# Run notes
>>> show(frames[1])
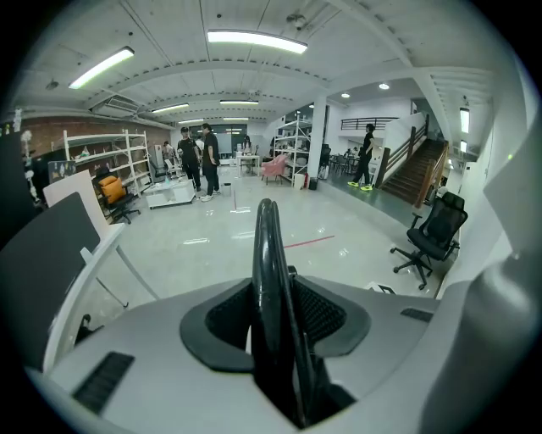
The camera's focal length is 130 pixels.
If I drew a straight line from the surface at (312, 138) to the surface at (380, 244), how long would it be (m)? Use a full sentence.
The Euclidean distance from the surface at (312, 138) to the surface at (380, 244) measures 3.09 m.
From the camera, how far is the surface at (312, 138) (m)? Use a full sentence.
The distance between the lens and the surface at (312, 138) is 3.18 m.
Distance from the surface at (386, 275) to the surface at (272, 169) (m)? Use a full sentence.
The real-world distance between the surface at (272, 169) and the surface at (386, 275) is approximately 3.58 m.
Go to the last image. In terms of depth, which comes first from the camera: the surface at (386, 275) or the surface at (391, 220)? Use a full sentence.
Of the surface at (386, 275) and the surface at (391, 220), the shallower in depth is the surface at (386, 275).
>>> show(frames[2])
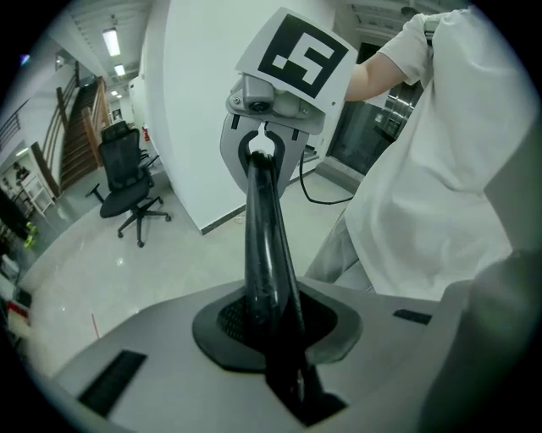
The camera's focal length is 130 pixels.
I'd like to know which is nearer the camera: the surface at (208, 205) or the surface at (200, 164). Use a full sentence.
Looking at the surface at (208, 205) and the surface at (200, 164), the camera sits closer to the surface at (200, 164).
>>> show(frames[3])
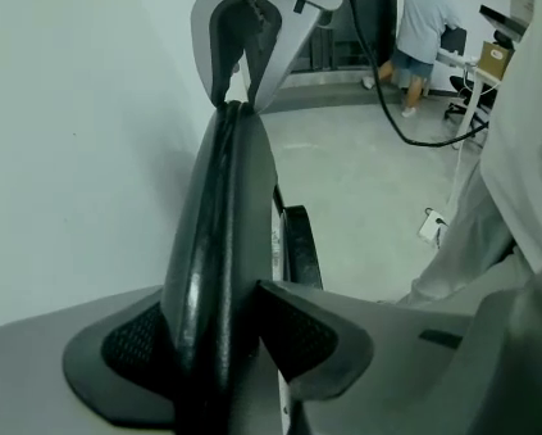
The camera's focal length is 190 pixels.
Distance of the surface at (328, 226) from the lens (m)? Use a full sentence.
The range from the camera to the surface at (328, 226) is 1.19 m.
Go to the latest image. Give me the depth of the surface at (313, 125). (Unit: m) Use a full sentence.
The surface at (313, 125) is at a depth of 1.74 m.
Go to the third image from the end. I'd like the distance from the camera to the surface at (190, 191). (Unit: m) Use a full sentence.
The range from the camera to the surface at (190, 191) is 2.49 m.
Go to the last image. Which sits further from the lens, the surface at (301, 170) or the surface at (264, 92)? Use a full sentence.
Between the surface at (264, 92) and the surface at (301, 170), the object deeper in the scene is the surface at (301, 170).
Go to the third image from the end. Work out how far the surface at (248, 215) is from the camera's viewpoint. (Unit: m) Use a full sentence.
The image puts the surface at (248, 215) at a depth of 2.12 m.
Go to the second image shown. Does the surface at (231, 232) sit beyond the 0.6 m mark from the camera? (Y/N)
Y
